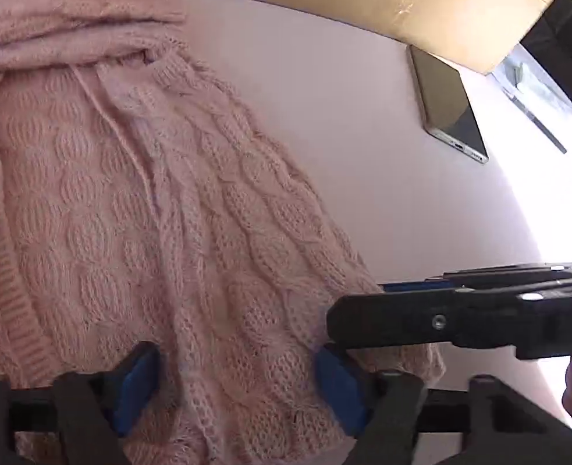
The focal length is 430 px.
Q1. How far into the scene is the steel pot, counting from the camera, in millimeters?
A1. not in the image

Q2. How far is the point at (399,7) from where the picture was taken, in millimeters?
A2. 403 millimeters

Q3. How far does the pale pink table at (351,113) lie from the point of view of this shot, in millimeters?
A3. 313 millimeters

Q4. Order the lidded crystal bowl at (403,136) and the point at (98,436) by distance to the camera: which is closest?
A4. not visible

Q5. The point at (473,452) — depth, in millimeters?
A5. 64 millimeters

Q6. Where in the image do you see a phone, and how far from the camera (in millimeters)?
A6. (450,107), 381 millimeters

